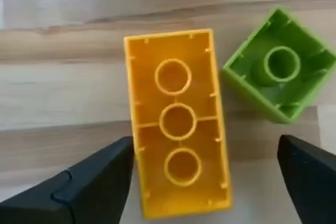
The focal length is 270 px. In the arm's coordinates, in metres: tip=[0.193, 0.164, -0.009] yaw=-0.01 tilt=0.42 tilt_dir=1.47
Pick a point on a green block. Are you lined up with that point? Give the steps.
Green block: at (281, 74)
Going straight down, the gripper lands at: (208, 145)
Error right in the picture: about 0.027 m
Error up in the picture: about 0.027 m
Picture right, in the arm's axes = (cos(yaw), sin(yaw)) = (cos(-0.01), sin(-0.01)) = (1.000, -0.010)
Picture up, in the arm's axes = (-sin(yaw), cos(yaw)) = (0.010, 1.000)
Move = error right * picture right + error up * picture up = 0.027 * (1.000, -0.010) + 0.027 * (0.010, 1.000) = (0.027, 0.027) m
Target = tip + move = (0.193, 0.164) + (0.027, 0.027) = (0.220, 0.191) m
Length of the move = sqrt(0.027^2 + 0.027^2) = 0.038 m
Lined up (within 0.02 m)? 0.038 >= 0.02, so no
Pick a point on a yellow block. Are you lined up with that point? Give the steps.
Yellow block: at (178, 122)
Going straight down, the gripper lands at: (208, 145)
Error right in the picture: about -0.013 m
Error up in the picture: about 0.010 m
Picture right, in the arm's axes = (cos(yaw), sin(yaw)) = (cos(-0.01), sin(-0.01)) = (1.000, -0.010)
Picture up, in the arm's axes = (-sin(yaw), cos(yaw)) = (0.010, 1.000)
Move = error right * picture right + error up * picture up = -0.013 * (1.000, -0.010) + 0.010 * (0.010, 1.000) = (-0.013, 0.010) m
Target = tip + move = (0.193, 0.164) + (-0.013, 0.010) = (0.180, 0.174) m
Length of the move = sqrt((-0.013)^2 + 0.010^2) = 0.016 m
Lined up (within 0.02 m)? 0.016 < 0.02, so yes
